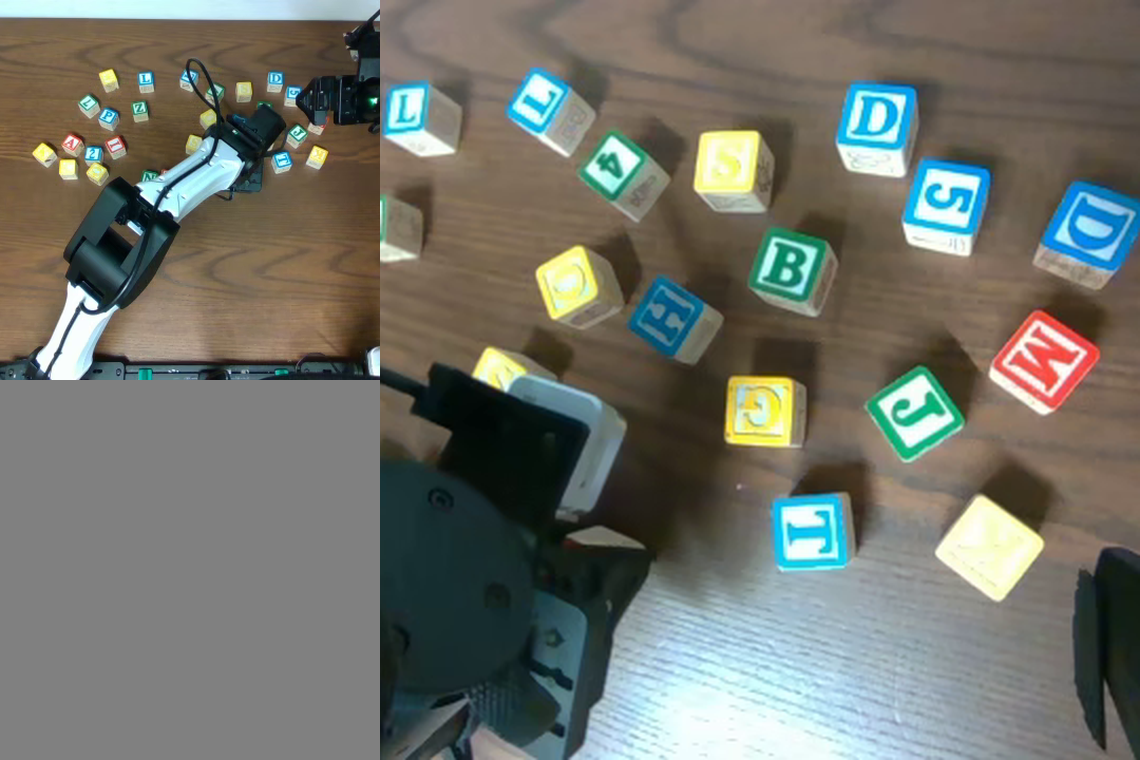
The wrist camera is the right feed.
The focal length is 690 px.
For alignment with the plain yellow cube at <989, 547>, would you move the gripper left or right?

right

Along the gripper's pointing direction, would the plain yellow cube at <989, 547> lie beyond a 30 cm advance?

no

